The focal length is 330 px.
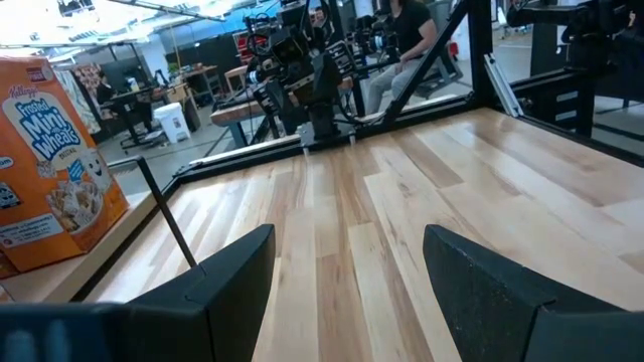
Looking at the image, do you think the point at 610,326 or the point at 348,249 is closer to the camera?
the point at 610,326

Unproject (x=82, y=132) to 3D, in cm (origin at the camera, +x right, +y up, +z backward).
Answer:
(-17.6, 3.8, -23.5)

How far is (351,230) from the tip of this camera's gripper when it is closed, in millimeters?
317

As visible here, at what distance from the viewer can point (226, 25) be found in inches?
179.40

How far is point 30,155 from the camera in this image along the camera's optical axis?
186 millimetres

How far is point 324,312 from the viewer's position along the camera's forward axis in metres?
0.310

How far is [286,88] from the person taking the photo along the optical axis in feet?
1.878

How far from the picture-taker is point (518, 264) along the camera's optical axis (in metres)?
0.076

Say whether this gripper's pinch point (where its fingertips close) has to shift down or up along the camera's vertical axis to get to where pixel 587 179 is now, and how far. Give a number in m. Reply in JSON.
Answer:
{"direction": "up", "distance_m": 0.024}

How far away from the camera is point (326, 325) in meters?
0.296

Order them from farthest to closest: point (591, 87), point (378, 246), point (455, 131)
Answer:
point (591, 87) > point (455, 131) > point (378, 246)

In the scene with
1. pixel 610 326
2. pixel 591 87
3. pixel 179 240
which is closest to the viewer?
pixel 610 326

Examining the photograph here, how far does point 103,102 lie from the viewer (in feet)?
14.823

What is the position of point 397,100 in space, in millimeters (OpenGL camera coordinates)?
(163, 184, -717)

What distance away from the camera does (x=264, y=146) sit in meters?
0.821

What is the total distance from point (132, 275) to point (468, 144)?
57.5 cm

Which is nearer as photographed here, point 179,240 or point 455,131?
point 179,240

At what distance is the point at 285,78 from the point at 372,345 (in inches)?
17.85

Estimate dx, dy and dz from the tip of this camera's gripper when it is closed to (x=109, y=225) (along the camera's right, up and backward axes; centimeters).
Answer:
(-16.6, -1.2, -12.5)

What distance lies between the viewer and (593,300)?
6.1 cm

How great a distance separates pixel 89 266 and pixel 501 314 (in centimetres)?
23.3

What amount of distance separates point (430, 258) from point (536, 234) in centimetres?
29.6

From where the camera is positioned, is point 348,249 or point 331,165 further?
point 331,165

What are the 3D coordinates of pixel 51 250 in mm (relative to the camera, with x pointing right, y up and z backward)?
(-169, -42, -200)

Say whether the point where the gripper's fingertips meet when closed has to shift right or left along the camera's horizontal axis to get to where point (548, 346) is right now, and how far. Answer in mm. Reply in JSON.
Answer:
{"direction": "right", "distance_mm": 28}

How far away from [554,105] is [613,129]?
2.229 meters

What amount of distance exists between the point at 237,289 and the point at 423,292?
0.267 m
